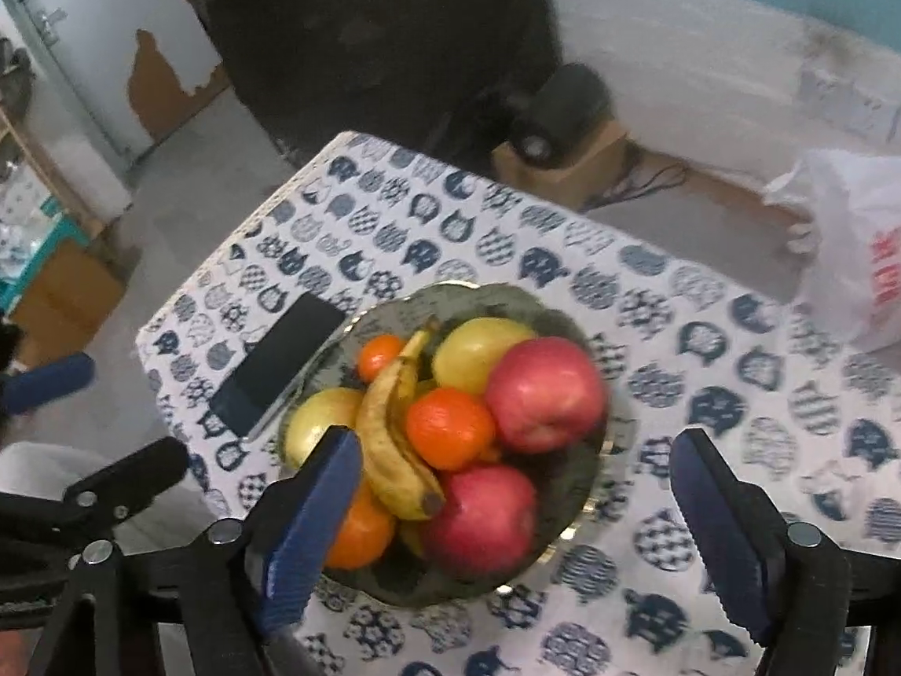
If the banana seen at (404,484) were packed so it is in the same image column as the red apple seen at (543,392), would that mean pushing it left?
no
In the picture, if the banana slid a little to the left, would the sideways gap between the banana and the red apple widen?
yes
